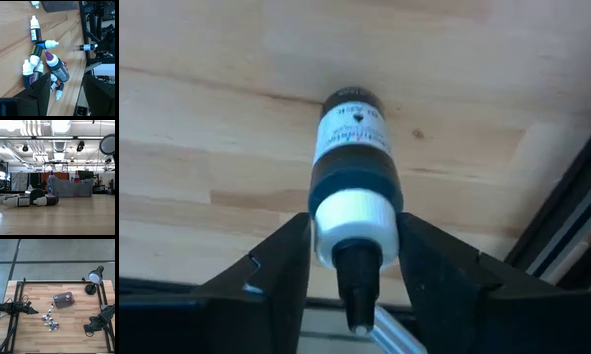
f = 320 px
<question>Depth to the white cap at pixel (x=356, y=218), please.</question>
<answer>93 mm</answer>
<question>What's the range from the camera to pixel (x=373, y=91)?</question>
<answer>166 mm</answer>
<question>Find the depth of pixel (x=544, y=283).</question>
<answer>66 mm</answer>
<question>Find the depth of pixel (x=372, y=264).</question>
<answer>90 mm</answer>
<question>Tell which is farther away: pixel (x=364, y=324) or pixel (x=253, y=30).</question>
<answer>Pixel (x=253, y=30)</answer>
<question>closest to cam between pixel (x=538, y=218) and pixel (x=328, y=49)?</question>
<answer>Pixel (x=328, y=49)</answer>
